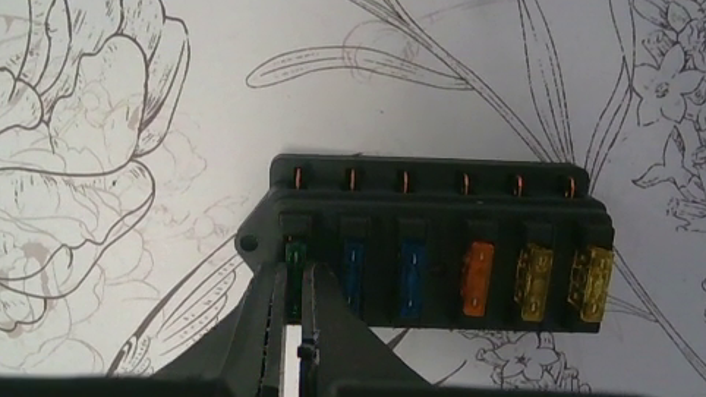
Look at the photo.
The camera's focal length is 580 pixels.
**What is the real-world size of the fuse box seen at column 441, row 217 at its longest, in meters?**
It's 0.102 m long.

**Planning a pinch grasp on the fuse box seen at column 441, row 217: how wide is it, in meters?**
Looks like 0.047 m.

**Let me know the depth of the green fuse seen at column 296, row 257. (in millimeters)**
That's 147 mm.

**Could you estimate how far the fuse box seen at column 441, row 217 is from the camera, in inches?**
The depth is 6.0 in.

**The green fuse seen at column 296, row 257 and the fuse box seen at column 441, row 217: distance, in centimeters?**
Around 4.0 cm, point to point.

